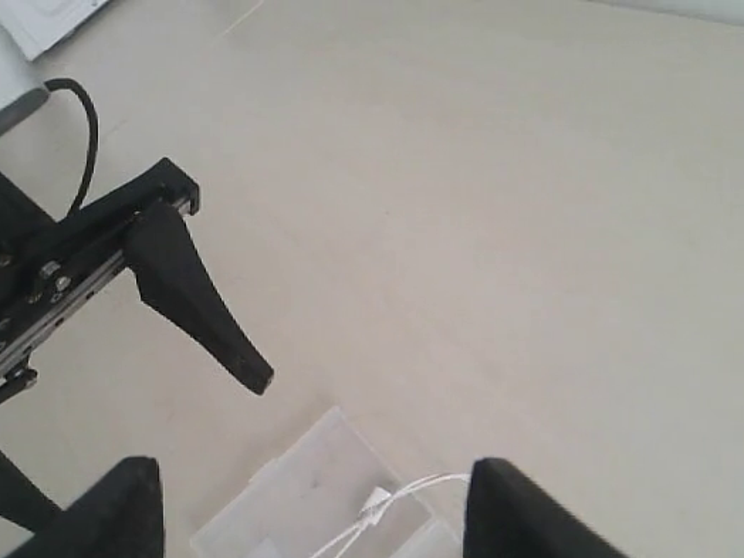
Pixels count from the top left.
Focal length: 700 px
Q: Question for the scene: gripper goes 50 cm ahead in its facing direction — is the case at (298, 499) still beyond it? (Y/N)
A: N
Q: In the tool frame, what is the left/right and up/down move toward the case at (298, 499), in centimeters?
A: Left 0.6 cm / down 16.0 cm
